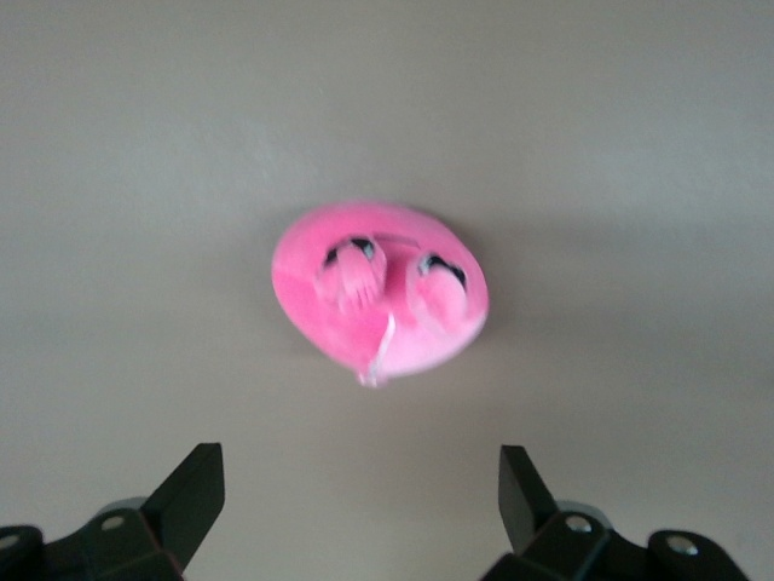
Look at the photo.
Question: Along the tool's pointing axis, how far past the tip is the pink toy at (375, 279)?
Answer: The pink toy at (375, 279): 6in.

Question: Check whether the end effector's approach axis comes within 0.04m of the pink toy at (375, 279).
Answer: no

